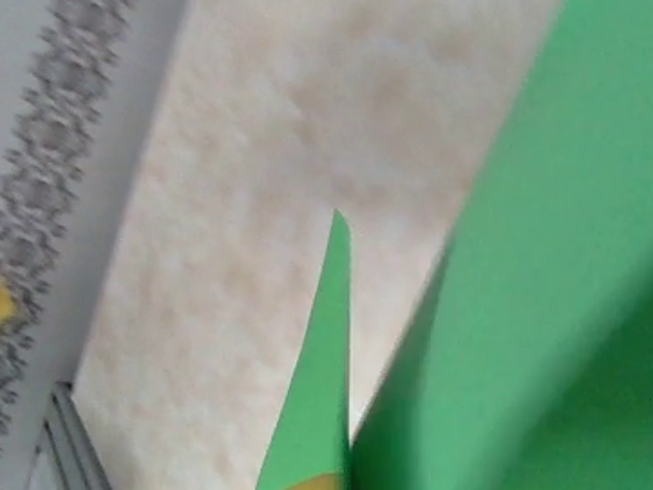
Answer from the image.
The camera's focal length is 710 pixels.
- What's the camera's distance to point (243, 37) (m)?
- 0.523 metres
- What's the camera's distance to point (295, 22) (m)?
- 0.451 metres
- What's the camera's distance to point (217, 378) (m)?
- 0.425 metres
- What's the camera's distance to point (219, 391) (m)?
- 0.419 metres
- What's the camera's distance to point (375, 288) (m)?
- 0.314 metres
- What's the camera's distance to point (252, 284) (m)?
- 0.415 metres
